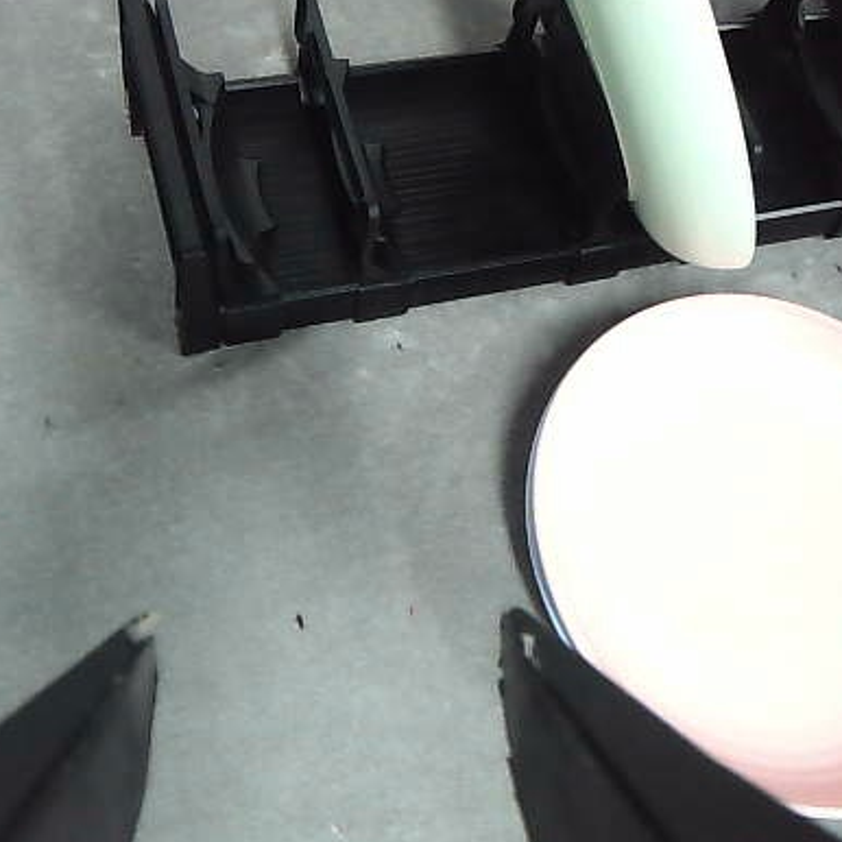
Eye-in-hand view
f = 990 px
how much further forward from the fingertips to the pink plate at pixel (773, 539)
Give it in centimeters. I'd say 25.5 cm.
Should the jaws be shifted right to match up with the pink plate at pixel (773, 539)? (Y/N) Y
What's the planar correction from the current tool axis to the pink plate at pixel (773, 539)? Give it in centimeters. The gripper should go 17.9 cm to the right and 12.1 cm down.
